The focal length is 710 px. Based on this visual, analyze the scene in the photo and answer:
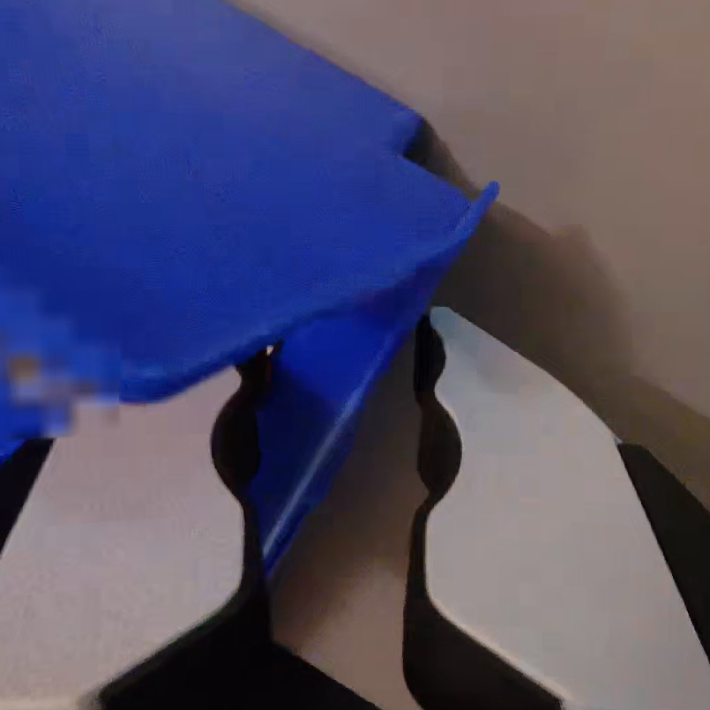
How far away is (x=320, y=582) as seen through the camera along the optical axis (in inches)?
8.99

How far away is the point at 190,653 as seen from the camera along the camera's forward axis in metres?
0.066

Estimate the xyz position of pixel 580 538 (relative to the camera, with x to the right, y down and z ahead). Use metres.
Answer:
(0.025, 0.021, 0.080)

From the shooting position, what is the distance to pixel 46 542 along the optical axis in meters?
0.077

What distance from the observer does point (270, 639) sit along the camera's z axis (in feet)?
0.838

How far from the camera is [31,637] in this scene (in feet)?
0.218

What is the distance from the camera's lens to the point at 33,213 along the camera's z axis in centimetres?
6.3

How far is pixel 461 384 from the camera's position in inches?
4.14

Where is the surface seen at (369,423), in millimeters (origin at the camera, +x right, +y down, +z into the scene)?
(4, 19, 183)

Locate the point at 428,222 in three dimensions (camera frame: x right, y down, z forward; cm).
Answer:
(1.0, -1.8, 9.9)

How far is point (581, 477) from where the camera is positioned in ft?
0.290

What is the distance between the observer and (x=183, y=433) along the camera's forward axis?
9.3 centimetres
